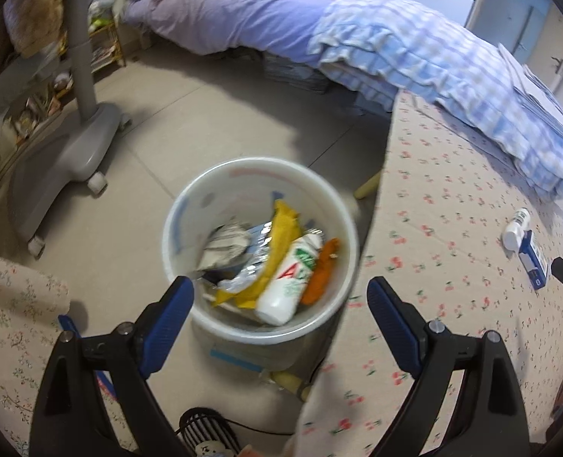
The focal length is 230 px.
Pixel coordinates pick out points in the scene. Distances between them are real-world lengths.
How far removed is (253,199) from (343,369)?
0.229m

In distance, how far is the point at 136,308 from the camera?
43.8cm

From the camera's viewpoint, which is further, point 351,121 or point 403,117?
point 351,121

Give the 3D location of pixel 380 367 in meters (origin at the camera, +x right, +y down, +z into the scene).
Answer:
(0.084, 0.120, 0.161)

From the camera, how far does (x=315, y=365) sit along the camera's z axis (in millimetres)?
429

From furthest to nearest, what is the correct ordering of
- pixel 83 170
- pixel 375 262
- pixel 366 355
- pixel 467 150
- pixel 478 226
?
1. pixel 83 170
2. pixel 467 150
3. pixel 478 226
4. pixel 375 262
5. pixel 366 355

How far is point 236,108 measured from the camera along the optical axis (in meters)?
0.732

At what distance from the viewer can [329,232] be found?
0.257 meters

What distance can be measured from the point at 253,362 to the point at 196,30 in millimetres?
1073

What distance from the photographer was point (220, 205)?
290mm

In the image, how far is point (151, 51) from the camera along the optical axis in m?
0.991

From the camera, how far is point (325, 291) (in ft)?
0.752

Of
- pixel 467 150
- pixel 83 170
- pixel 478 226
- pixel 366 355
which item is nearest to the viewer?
pixel 366 355

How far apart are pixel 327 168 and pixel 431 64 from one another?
414 mm

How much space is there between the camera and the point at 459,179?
0.266m

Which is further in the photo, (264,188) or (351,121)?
(351,121)

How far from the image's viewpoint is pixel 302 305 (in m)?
0.231

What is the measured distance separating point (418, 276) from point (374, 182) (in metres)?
0.363

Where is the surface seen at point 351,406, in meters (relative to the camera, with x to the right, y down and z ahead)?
(0.057, 0.149, 0.145)

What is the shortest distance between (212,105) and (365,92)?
1.766 feet

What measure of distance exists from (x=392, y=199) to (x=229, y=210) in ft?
0.679

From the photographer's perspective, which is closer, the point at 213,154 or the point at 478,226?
the point at 478,226

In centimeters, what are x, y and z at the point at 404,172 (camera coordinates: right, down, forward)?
(15.3, -6.8, 25.5)
